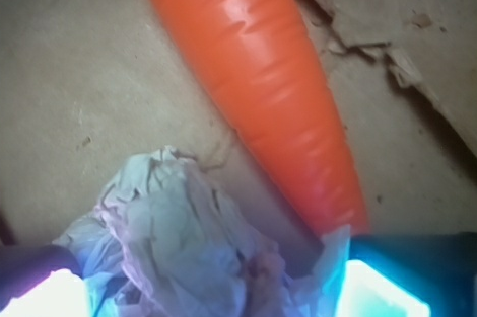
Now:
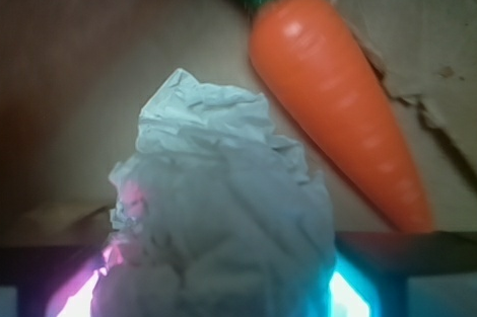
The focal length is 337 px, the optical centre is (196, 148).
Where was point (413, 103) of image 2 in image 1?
[378, 57]
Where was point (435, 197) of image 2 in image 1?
[414, 184]
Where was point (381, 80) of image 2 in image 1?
[329, 23]
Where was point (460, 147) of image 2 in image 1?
[444, 113]
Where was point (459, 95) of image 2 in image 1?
[440, 49]
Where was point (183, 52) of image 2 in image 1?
out of view
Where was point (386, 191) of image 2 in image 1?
[334, 164]
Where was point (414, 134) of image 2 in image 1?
[381, 98]
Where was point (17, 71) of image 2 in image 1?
out of view
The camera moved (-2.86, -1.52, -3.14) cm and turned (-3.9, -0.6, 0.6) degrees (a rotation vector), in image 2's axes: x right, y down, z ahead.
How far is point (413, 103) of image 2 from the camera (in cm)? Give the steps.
Same point in image 1: (378, 57)
Lens distortion: too large to triangulate
Depth ≈ 11.8 cm
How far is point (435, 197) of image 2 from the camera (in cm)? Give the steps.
Same point in image 1: (414, 184)
Lens distortion: too large to triangulate
Depth ≈ 11.7 cm
